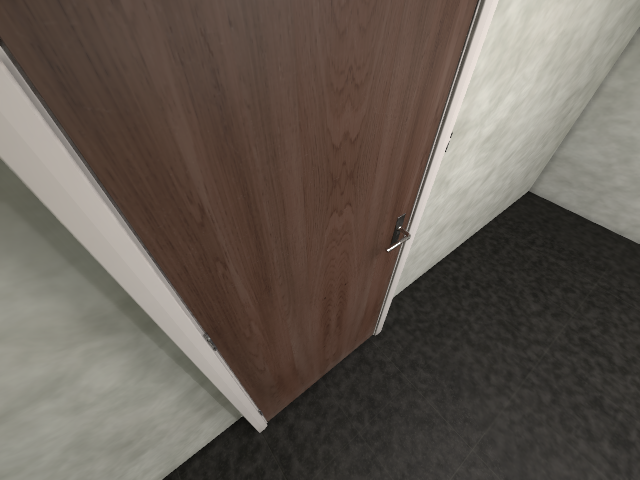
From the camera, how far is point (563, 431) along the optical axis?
1461 millimetres

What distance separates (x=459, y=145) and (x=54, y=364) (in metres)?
1.480

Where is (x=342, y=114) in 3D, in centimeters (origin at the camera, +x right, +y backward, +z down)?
(4.4, -54.8, -24.5)

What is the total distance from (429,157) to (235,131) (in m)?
0.648

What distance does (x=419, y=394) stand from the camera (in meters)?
1.580

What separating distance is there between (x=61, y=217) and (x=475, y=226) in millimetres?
2515

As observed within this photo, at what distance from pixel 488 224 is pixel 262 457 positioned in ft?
7.968

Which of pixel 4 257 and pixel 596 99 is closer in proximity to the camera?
pixel 4 257

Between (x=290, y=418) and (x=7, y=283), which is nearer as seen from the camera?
(x=7, y=283)

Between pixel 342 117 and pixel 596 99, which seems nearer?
pixel 342 117

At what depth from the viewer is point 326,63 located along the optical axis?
1.513 ft

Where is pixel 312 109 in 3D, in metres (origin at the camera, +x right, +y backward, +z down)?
(-0.013, -0.497, -0.231)

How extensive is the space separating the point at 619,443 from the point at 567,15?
6.640 feet

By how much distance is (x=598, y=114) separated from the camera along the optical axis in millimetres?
2181

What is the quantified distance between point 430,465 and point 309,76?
1733 mm

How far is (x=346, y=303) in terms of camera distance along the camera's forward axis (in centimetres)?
117.6

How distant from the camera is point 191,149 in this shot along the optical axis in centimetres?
40.7

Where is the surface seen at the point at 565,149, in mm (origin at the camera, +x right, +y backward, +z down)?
(2133, -2441, -786)

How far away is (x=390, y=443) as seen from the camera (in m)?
1.429

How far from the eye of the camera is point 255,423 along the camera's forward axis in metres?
1.317

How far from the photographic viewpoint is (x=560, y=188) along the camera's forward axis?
2602 millimetres

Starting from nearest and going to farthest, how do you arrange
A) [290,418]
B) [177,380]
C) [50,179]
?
[50,179] → [177,380] → [290,418]

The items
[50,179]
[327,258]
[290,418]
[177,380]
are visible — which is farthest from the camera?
[290,418]
